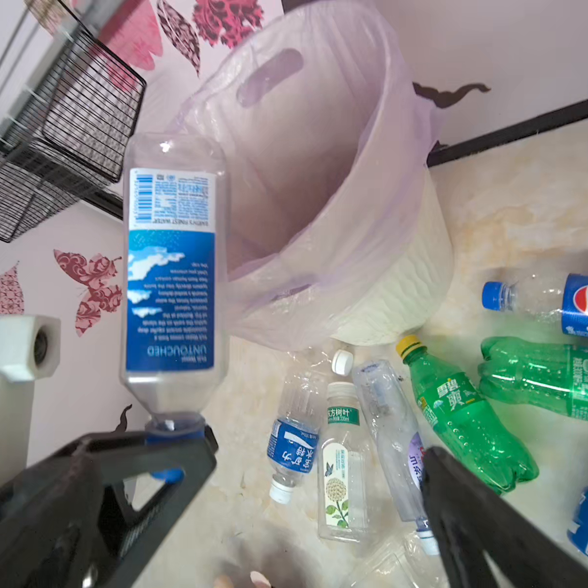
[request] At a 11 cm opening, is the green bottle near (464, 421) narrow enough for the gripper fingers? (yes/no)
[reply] yes
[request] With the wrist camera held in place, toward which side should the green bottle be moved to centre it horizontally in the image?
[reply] left
